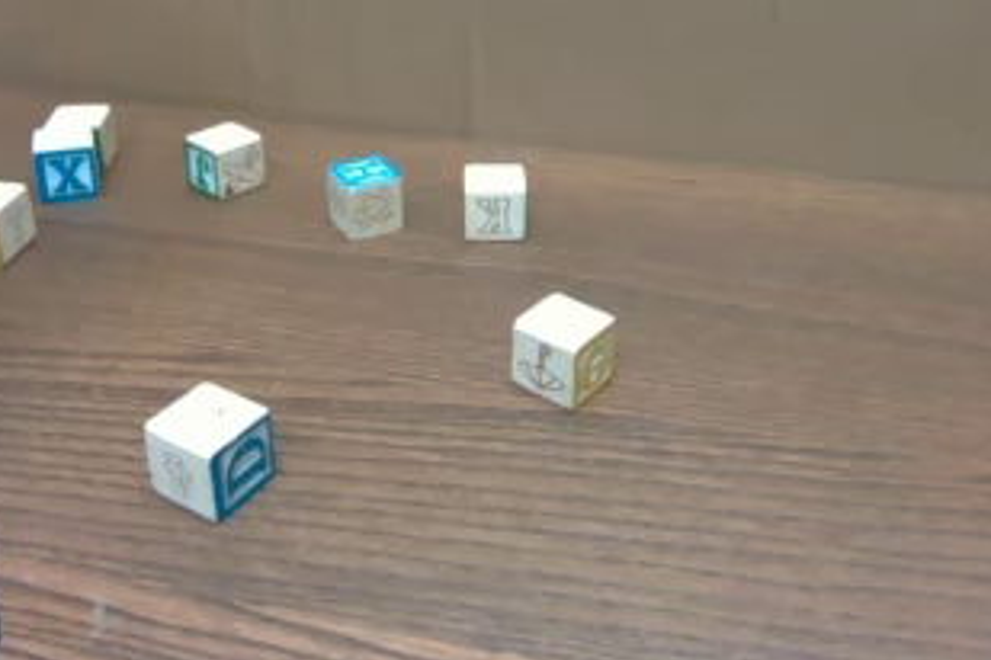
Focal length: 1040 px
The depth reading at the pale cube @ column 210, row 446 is 339mm.
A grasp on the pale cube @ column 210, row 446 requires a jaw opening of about 45mm.
